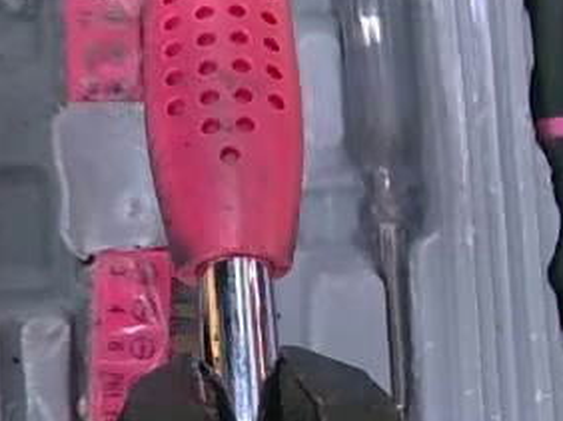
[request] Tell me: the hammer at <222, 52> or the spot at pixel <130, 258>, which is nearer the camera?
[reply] hammer at <222, 52>
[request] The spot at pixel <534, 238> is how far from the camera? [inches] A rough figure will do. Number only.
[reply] 7
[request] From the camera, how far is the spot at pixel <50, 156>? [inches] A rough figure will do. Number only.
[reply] 7
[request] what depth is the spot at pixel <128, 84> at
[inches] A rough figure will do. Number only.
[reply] 7
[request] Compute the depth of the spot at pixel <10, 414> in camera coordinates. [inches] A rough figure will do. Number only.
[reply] 6
